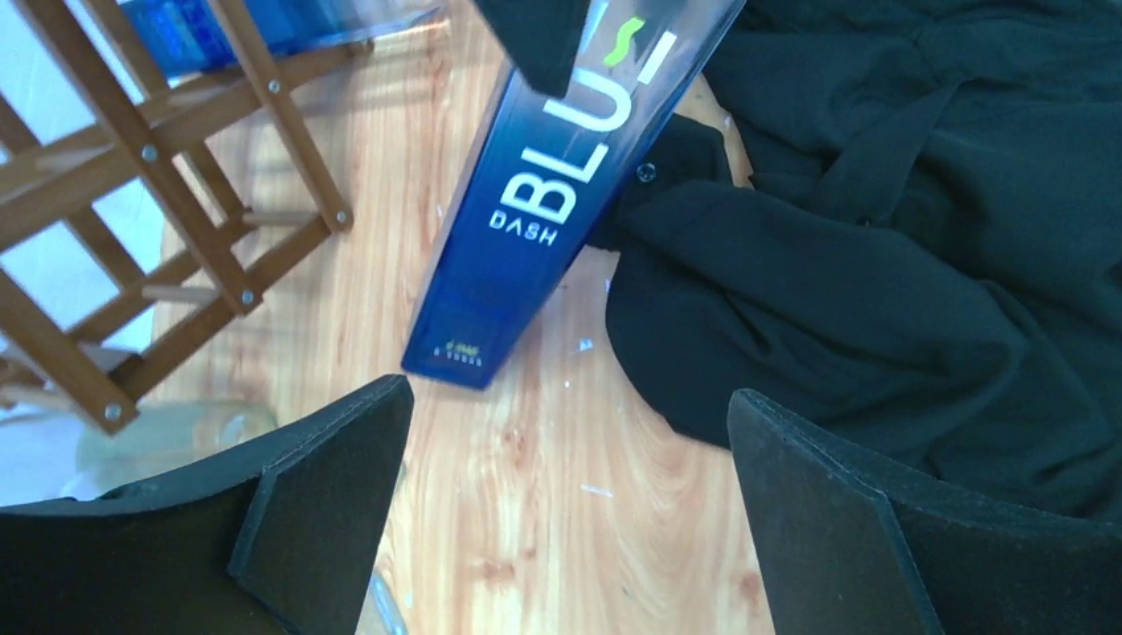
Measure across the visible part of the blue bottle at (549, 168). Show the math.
True size ≈ 5.8 cm
Endpoints: (485, 126), (606, 206)
Size in pixels = √((606 - 485)² + (206 - 126)²) = 145 px
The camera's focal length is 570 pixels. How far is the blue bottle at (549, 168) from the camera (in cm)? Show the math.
Distance from the camera = focal length × true size / size in pixels = 570 × 5.8 / 145 = 22.8 cm
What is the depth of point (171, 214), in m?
0.343
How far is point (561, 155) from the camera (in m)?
0.219
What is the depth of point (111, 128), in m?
0.312
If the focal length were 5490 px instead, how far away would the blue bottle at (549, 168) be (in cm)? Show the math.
Distance from the camera = focal length × true size / size in pixels = 5490 × 5.8 / 145 = 219.6 cm
